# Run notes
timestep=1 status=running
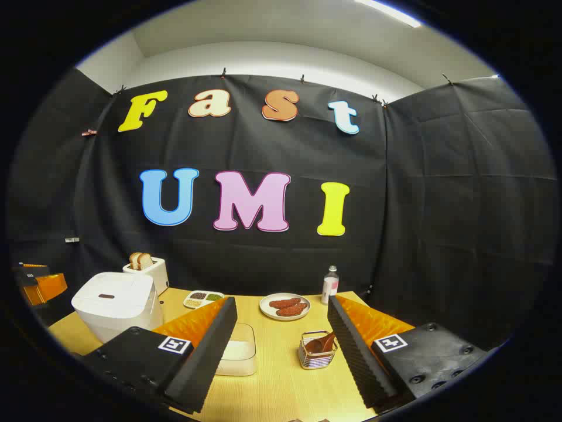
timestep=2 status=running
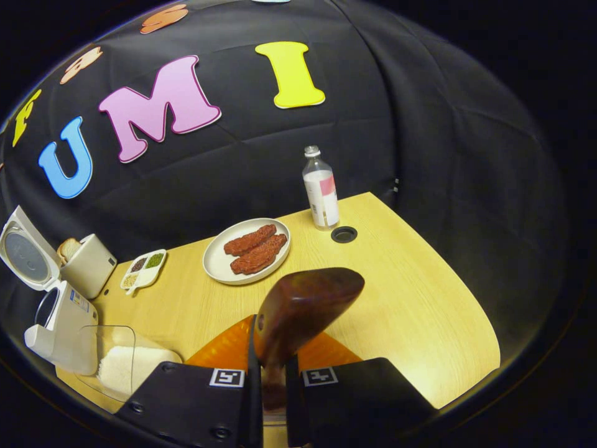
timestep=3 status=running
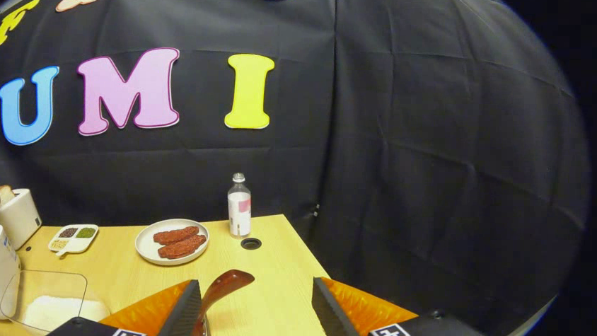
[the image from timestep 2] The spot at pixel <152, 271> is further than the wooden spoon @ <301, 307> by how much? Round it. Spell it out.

thirty-five centimetres

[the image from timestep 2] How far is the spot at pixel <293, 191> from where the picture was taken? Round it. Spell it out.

sixty-five centimetres

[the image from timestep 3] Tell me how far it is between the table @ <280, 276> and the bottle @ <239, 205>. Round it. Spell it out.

twenty-three centimetres

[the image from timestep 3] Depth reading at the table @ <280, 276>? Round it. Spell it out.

forty-four centimetres

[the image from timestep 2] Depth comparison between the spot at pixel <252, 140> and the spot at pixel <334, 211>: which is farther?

the spot at pixel <252, 140>

